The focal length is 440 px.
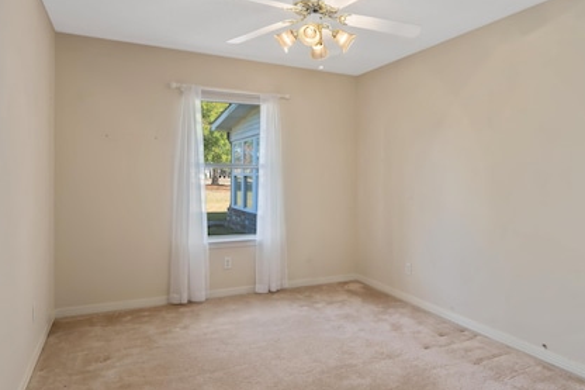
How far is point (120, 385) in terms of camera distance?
276cm

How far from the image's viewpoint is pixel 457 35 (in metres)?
3.59

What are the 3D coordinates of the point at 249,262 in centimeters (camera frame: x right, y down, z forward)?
(-44, 71, 475)

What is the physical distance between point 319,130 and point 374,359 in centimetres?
272

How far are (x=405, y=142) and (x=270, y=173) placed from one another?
1434 millimetres

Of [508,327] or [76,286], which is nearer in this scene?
[508,327]

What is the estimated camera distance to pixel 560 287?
2835 millimetres

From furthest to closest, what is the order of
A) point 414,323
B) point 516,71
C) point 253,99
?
point 253,99
point 414,323
point 516,71

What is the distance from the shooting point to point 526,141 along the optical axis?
3039 millimetres

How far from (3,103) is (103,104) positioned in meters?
2.01

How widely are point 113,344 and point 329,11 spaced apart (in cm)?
278

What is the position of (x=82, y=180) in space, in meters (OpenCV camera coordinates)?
(-1.84, -0.13, 4.05)

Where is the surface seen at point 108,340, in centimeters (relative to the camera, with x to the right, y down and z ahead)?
(-137, 109, 347)

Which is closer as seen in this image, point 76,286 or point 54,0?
point 54,0

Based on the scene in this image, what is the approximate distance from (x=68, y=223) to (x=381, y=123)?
125 inches

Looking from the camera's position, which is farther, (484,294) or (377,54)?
(377,54)

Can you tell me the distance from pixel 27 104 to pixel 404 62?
10.6 feet

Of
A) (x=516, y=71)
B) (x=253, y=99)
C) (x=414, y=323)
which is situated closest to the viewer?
(x=516, y=71)

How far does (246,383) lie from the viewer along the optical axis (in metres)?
2.75

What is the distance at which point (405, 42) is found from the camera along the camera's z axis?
379cm

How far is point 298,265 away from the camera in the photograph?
4.96m

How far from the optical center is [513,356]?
119 inches

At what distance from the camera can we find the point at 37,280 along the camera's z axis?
124 inches
